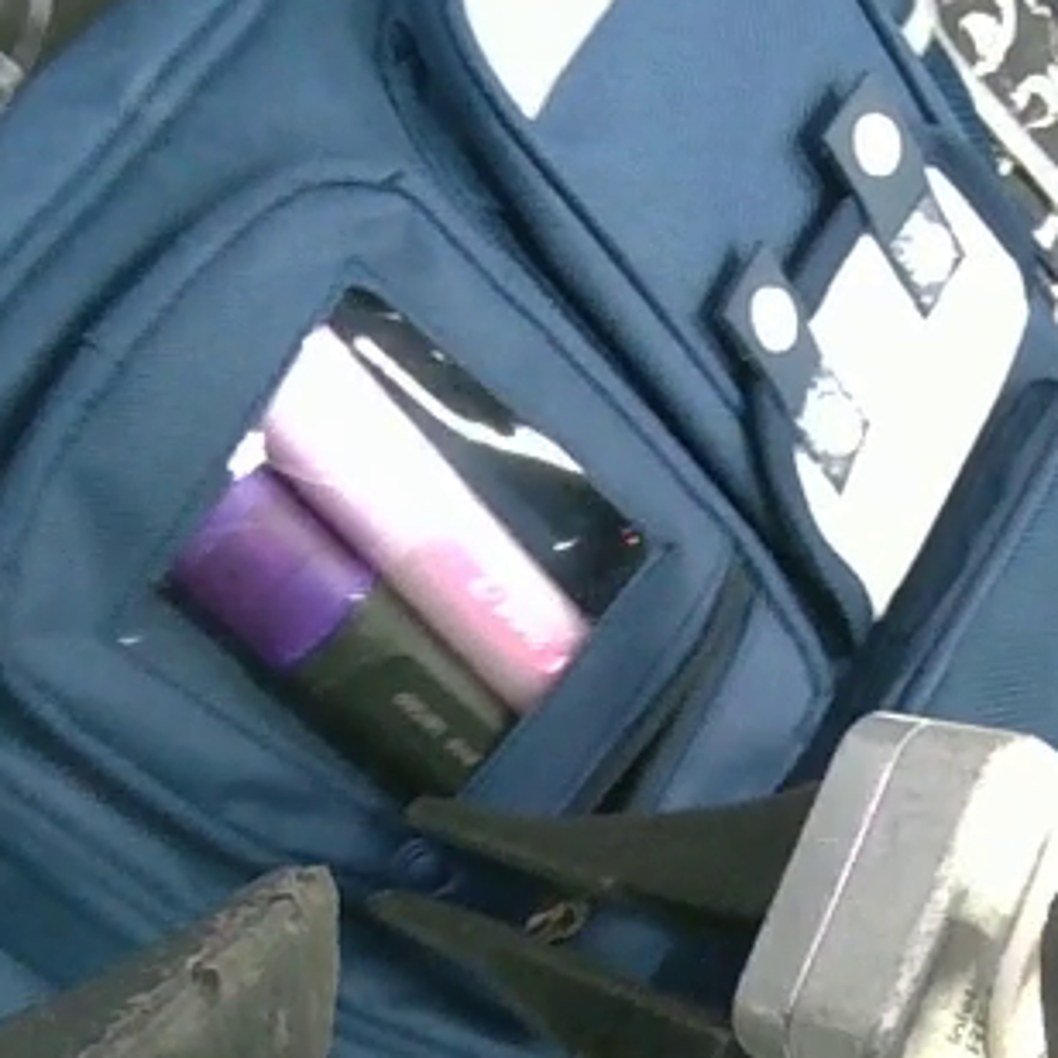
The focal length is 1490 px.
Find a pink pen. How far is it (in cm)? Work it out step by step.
Pixel: (348, 448)
Edges: (286, 380), (558, 676)
Size in the image = √((558 - 286)² + (676 - 380)²) = 402 px
True size ≈ 7.6 cm
Depth = focal length · true size / size in the image = 1490 · 7.6 / 402 = 28.2 cm
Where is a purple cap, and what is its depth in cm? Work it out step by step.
Pixel: (269, 571)
Edges: (210, 516), (327, 633)
Size in the image = √((327 - 210)² + (633 - 516)²) = 165 px
True size ≈ 2.8 cm
Depth = focal length · true size / size in the image = 1490 · 2.8 / 165 = 25.3 cm
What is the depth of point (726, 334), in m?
0.325
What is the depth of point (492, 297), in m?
0.280
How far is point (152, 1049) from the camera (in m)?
0.102
